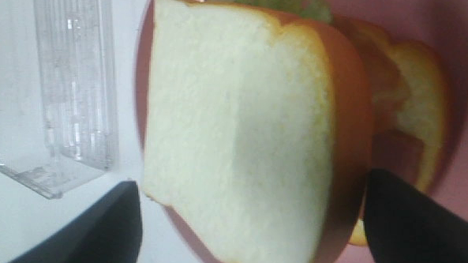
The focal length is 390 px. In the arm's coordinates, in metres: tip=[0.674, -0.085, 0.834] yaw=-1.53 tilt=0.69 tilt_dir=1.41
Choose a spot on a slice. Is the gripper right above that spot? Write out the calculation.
Slice: pixel (258, 135)
Where the gripper would land: (246, 204)
Offset right in the image: about 0.009 m
Offset up in the image: about 0.026 m
Image right, in the arm's axes = (cos(yaw), sin(yaw)) = (cos(-1.53), sin(-1.53)) = (0.041, -0.999)
Image up, in the arm's axes = (-sin(yaw), cos(yaw)) = (0.999, 0.041)
Move = offset right * image right + offset up * image up = 0.009 * (0.041, -0.999) + 0.026 * (0.999, 0.041) = (0.026, -0.008) m
Goal = tip + move = (0.674, -0.085) + (0.026, -0.008) = (0.700, -0.093) m
Distance to move = sqrt(0.026^2 + (-0.008)^2) = 0.027 m
Lined up (within 0.02 m)? 0.027 >= 0.02, so no
